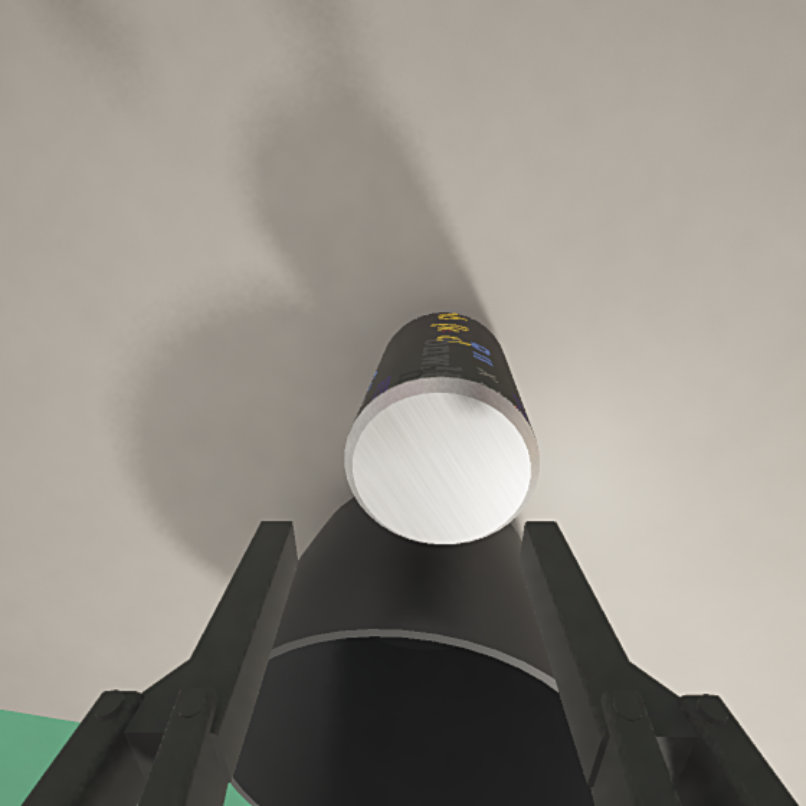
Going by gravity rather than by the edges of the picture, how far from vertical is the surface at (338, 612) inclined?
2 degrees
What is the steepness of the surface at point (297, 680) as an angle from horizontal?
82 degrees
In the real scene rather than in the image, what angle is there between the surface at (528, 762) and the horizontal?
83 degrees
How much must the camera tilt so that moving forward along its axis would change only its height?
25 degrees
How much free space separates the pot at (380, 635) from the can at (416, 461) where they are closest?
1.0 inches
